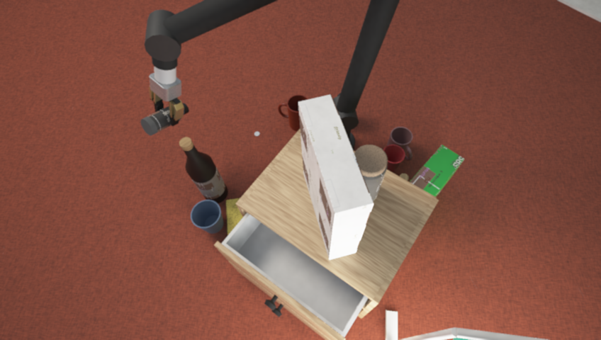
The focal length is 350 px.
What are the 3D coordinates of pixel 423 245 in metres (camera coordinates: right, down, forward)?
(0.357, 0.219, 1.018)

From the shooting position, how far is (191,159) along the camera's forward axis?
2.958ft

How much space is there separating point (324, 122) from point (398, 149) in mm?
583

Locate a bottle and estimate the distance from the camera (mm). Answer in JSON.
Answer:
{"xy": [159, 120], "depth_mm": 910}

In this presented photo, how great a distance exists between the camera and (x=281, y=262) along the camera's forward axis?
2.811ft

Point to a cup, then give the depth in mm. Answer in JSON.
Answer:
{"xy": [394, 156], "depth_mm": 1115}

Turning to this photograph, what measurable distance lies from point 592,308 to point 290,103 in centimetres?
102.5

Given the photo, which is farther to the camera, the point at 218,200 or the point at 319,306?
the point at 218,200

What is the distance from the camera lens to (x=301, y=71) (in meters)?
1.36

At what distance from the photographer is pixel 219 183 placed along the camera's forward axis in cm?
103.1

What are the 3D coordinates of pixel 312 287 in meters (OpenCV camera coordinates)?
(0.029, 0.278, 0.825)

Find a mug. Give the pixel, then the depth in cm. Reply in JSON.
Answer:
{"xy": [402, 138], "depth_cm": 116.5}

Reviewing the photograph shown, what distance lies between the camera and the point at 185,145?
0.85 meters

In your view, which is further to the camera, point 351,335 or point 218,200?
point 218,200

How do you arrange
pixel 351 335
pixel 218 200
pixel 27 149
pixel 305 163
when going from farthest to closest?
pixel 27 149, pixel 218 200, pixel 351 335, pixel 305 163

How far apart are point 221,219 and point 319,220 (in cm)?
40.8

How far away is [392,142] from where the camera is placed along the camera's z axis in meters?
1.11

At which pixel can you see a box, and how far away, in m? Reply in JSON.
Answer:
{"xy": [333, 177], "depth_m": 0.514}

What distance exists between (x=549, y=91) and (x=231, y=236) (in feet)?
4.04

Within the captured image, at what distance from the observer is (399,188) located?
2.584 ft

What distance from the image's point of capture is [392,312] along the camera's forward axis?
92.5cm
